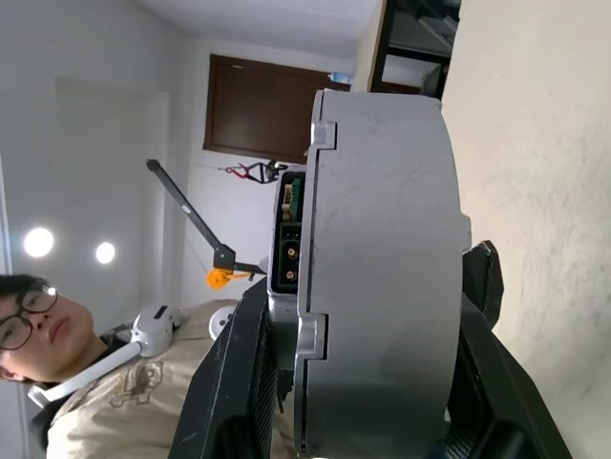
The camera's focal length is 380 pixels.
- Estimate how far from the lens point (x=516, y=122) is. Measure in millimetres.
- 390 mm
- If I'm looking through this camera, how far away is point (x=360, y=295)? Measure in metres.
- 0.063 m
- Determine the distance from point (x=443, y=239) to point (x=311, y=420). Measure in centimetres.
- 3.9 cm
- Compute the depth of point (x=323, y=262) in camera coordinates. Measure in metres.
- 0.065 m
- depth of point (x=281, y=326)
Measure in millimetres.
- 78 mm
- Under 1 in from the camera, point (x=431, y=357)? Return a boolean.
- false
